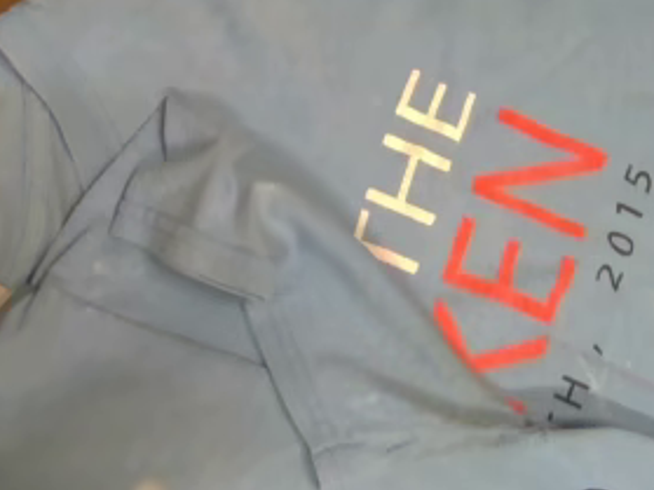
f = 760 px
Q1. Compute the depth of the surface at (275, 341) in camera coordinates. Report lengths in centimeters.
A1. 31.6 centimeters

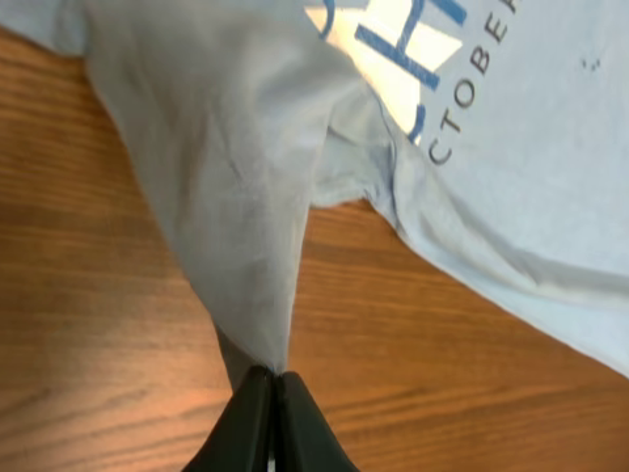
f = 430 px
Q2. Compute the depth of the surface at (464, 432) in camera coordinates. Report lengths in centimeters.
A2. 32.1 centimeters

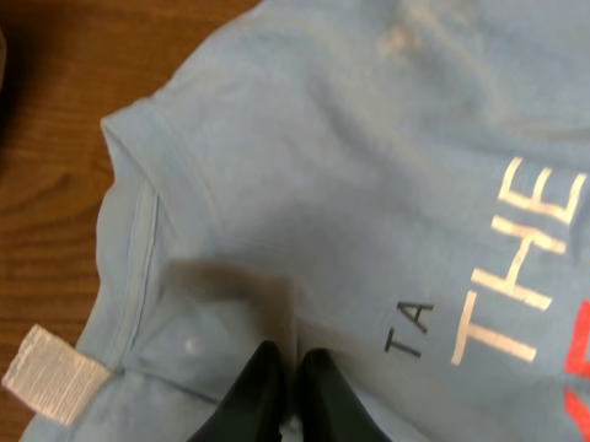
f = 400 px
Q3. Compute the depth of the surface at (370, 384) in camera coordinates. Report lengths in centimeters.
A3. 16.1 centimeters

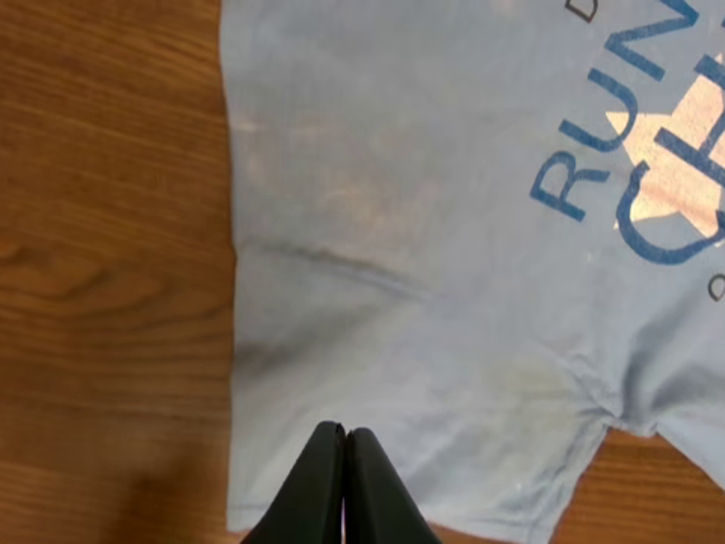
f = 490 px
Q4. Compute the depth of the surface at (659, 254) in camera coordinates. Report lengths in centimeters.
A4. 25.1 centimeters

